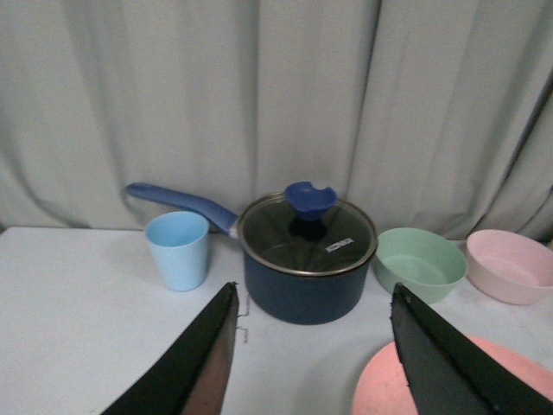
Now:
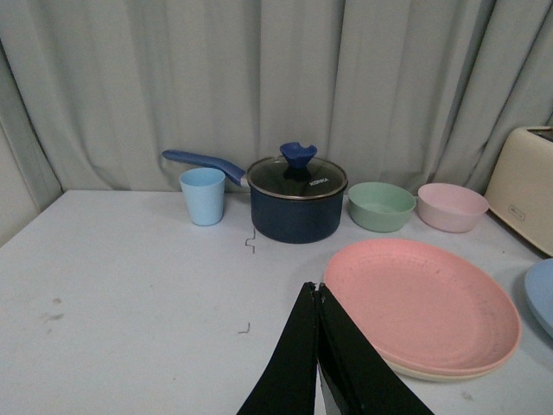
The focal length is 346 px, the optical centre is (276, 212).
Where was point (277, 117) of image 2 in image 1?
[282, 144]
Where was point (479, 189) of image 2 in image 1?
[541, 235]
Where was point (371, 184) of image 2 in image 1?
[402, 231]
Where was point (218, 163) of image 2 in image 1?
[199, 206]
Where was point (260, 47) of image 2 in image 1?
[259, 49]
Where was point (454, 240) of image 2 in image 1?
[519, 318]
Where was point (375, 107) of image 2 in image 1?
[417, 134]
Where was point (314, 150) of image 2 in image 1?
[332, 197]
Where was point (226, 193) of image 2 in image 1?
[211, 236]
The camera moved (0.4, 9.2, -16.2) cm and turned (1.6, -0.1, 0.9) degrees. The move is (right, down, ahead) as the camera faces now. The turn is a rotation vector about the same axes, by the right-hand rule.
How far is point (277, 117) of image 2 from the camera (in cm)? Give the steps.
Match in image 1: (282, 144)
Lens distortion: small
Corrected for the turn = (282, 144) rotated by (-1.6, 0.1, -0.9) degrees = (282, 154)
Shift in y = 154 - 117 = 37 px
Pixels from centre = 154 - 212 = -58 px
Depth = (focal length * move down - pixels from centre * move ahead) / shift = (346 * 9.2 - (-58) * (-16.2)) / 37 = (3183.2 - 939.6) / 37 = 2243.6 / 37 = 60.6 cm
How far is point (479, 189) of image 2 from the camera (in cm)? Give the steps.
Match in image 1: (541, 235)
Lens distortion: small
Corrected for the turn = (541, 235) rotated by (-1.6, 0.1, -0.9) degrees = (543, 241)
Shift in x = 543 - 479 = 64 px
Pixels from centre = 543 - 276 = 267 px
Depth = (focal length * move right - pixels from centre * move ahead) / shift = (346 * 0.4 - 267 * (-16.2)) / 64 = (138.4 - (-4325.4)) / 64 = 4463.8 / 64 = 69.7 cm
